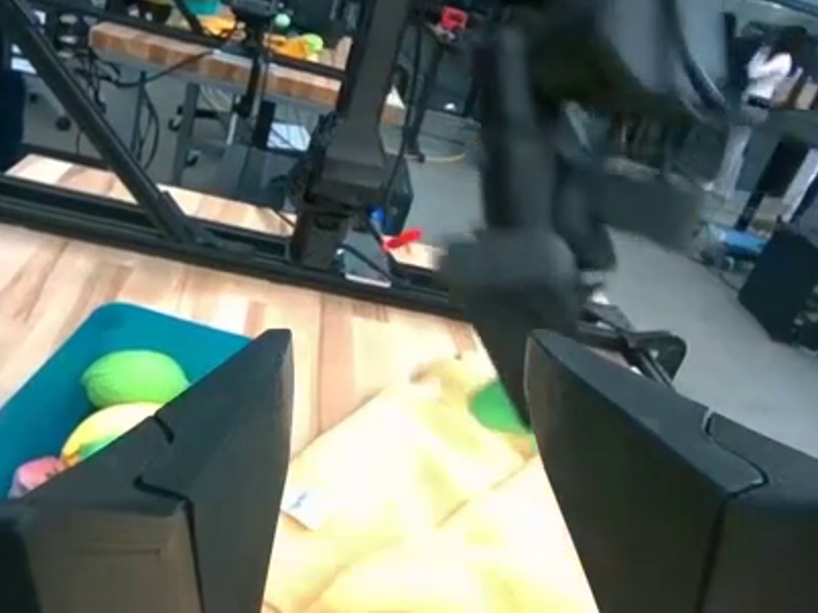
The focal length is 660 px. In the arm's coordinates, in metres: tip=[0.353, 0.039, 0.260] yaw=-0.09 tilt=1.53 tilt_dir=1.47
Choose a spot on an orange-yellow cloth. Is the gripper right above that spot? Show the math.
Orange-yellow cloth: at (411, 459)
Going straight down, the gripper lands: below the image
Error right in the image ≈ 0.091 m
Error up in the image ≈ 0.293 m
Image right, in the arm's axes = (cos(yaw), sin(yaw)) = (cos(-0.09), sin(-0.09)) = (0.996, -0.090)
Image up, in the arm's axes = (-sin(yaw), cos(yaw)) = (0.090, 0.996)
Move = error right * image right + error up * image up = 0.091 * (0.996, -0.090) + 0.293 * (0.090, 0.996) = (0.117, 0.284) m
Target = tip + move = (0.353, 0.039) + (0.117, 0.284) = (0.470, 0.323) m
Length of the move = sqrt(0.117^2 + 0.284^2) = 0.307 m
Lined up (within 0.02 m)? 0.307 >= 0.02, so no
